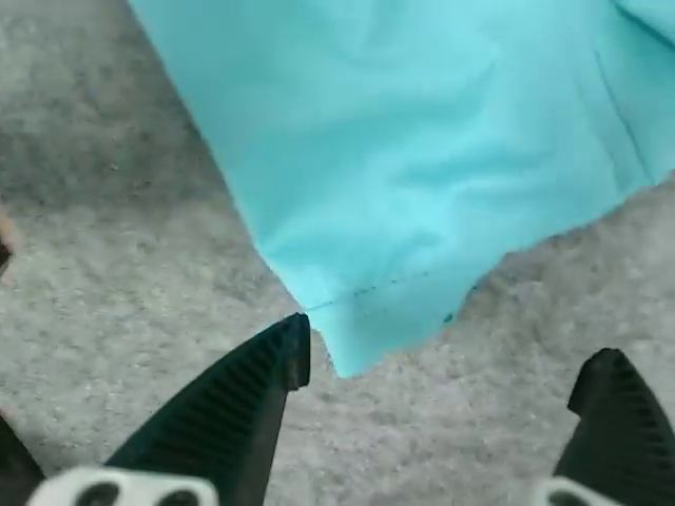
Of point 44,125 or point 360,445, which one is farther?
point 360,445

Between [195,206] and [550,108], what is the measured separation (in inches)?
4.84

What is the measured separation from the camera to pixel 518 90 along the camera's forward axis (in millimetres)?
149

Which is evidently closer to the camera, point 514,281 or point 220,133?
point 220,133

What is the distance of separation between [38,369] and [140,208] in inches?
3.84

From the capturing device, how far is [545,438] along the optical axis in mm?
219

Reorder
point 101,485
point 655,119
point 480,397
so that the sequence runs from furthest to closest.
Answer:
point 480,397 > point 655,119 > point 101,485

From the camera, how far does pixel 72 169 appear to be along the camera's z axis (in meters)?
0.16

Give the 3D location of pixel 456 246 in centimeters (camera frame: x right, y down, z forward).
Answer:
(3.9, -0.3, 17.2)

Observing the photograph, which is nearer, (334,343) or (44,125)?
(44,125)

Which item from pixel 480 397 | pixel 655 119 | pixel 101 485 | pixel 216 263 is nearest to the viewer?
pixel 101 485

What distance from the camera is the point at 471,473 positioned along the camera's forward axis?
0.23 meters

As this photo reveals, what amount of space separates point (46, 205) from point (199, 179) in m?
0.06

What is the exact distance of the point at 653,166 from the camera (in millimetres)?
159

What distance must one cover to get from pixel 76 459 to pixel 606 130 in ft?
0.89

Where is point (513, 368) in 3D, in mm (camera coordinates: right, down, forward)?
(69, 48, 201)

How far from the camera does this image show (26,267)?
7.17 inches

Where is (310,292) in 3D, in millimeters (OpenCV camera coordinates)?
(-14, 15, 181)

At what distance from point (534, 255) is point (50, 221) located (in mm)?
177

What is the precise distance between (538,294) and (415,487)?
0.12 meters

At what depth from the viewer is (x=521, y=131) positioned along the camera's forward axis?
0.15 metres

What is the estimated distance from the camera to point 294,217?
0.17m

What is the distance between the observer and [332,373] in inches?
8.04
